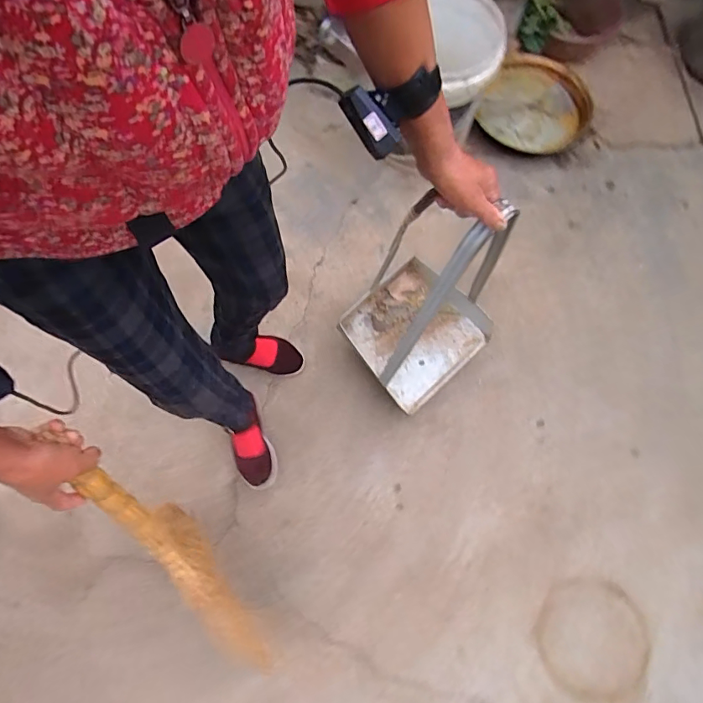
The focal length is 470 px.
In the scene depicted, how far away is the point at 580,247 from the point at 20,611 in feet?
5.50

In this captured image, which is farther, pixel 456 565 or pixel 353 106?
pixel 456 565

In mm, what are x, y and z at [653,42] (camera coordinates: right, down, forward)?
(1043, -1066, 1616)

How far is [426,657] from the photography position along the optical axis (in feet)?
3.36

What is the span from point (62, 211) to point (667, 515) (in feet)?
4.35

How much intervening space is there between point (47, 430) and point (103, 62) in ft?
1.40

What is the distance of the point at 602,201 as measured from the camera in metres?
1.35

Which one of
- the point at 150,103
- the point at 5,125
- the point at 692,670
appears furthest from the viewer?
the point at 692,670

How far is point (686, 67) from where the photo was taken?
156.3 cm

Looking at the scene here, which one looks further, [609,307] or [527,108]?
[527,108]

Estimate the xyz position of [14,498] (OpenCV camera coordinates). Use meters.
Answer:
(-0.840, 0.367, 1.168)

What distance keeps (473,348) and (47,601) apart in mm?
1157

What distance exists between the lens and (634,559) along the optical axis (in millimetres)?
1081

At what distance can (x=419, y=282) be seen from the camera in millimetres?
1188

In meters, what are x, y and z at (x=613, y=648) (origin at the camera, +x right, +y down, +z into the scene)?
(0.576, 0.653, 1.029)

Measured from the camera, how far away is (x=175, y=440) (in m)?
1.17

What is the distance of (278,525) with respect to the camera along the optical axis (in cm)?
110.6

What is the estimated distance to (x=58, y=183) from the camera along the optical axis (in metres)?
0.25

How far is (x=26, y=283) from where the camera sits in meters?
0.46

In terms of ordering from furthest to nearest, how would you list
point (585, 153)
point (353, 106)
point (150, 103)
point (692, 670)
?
point (585, 153) > point (692, 670) > point (353, 106) > point (150, 103)

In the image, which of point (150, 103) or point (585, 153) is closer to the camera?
point (150, 103)

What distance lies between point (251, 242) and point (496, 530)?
34.20 inches

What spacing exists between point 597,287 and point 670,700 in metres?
0.97
